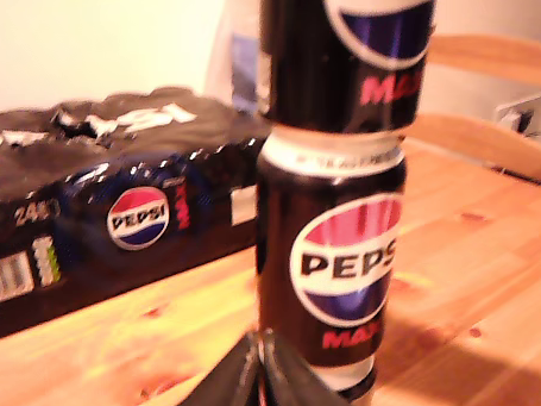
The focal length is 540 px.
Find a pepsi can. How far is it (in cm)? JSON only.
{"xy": [346, 2], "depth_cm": 17.5}
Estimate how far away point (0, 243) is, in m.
0.422
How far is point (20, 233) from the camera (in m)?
0.429
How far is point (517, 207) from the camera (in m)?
0.678
